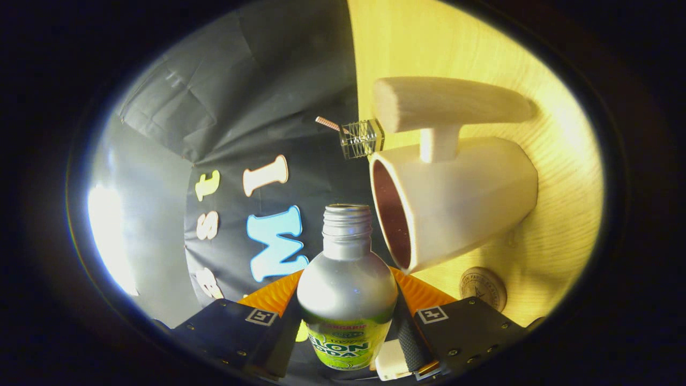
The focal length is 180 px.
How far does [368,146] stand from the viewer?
1.261ft

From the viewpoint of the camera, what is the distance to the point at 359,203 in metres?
0.651

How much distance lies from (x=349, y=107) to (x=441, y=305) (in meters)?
0.889

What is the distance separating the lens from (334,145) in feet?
2.539

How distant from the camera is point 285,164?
0.792m

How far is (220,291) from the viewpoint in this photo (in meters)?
0.624

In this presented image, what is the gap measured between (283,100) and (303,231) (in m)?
0.707

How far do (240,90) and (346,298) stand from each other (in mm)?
1019

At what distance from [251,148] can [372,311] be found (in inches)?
42.11

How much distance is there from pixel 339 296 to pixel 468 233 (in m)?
0.072

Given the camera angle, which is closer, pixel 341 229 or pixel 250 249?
pixel 341 229

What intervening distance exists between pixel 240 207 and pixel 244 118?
0.555 meters

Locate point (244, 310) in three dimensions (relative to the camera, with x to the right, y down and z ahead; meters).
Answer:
(-0.054, 0.066, 0.062)

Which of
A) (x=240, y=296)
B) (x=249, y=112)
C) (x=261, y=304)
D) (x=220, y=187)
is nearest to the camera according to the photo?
(x=261, y=304)

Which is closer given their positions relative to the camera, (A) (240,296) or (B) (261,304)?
(B) (261,304)

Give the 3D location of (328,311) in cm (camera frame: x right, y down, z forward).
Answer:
(-1.1, 7.1, 7.8)

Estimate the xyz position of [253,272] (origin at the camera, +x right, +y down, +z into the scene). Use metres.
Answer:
(-0.411, 0.359, 0.624)

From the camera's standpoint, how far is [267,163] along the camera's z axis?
2.700 ft

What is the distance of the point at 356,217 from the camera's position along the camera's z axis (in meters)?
0.096

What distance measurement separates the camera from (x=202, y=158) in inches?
36.86

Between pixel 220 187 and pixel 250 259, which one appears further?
pixel 220 187

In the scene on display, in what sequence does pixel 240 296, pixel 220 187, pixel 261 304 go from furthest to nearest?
pixel 220 187 → pixel 240 296 → pixel 261 304

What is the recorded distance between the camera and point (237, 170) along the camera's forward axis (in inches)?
34.24
